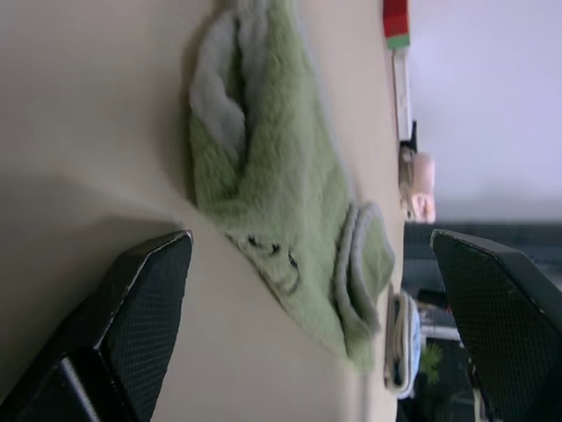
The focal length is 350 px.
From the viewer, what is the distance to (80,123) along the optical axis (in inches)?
2.82

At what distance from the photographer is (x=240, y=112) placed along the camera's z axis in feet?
0.306

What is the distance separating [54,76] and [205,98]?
34 mm

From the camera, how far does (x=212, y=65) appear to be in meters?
0.093

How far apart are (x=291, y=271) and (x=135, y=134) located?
83mm

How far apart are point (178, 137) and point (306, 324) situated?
0.127 m

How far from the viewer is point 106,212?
77 millimetres

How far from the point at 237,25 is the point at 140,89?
1.45 inches

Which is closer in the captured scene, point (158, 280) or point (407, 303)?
point (158, 280)

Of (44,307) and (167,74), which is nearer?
(44,307)

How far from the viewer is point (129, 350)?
6.3 centimetres

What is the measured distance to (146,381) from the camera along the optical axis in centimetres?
6.9

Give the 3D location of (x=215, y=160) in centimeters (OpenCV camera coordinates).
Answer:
(-1.7, -1.4, 9.3)

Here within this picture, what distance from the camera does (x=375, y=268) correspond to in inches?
11.52

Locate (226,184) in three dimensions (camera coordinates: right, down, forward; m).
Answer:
(-0.015, -0.008, 0.094)

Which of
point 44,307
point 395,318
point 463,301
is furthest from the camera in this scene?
point 395,318

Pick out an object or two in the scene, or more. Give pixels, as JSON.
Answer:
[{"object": "towel", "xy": [281, 202]}]

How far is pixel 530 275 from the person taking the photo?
6.6cm
